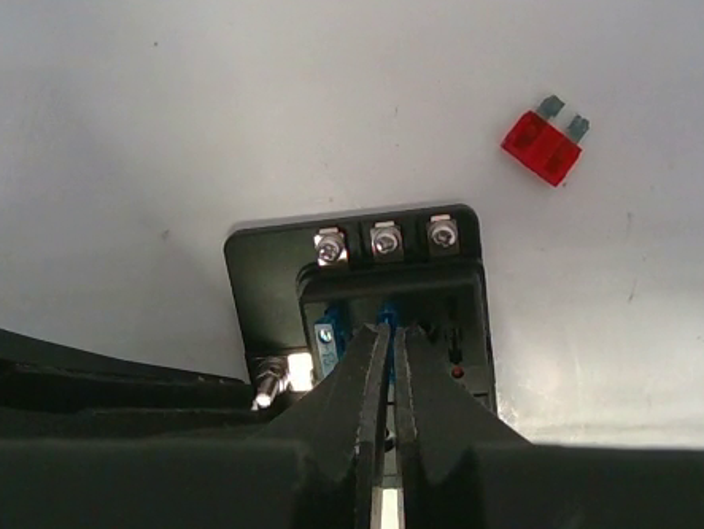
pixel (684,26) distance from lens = 149 mm
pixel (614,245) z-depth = 168 mm
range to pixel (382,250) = 167 mm
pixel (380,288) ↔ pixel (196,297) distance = 58 mm
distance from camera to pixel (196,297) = 186 mm
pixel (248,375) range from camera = 187 mm
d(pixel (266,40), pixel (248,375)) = 94 mm
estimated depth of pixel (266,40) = 162 mm
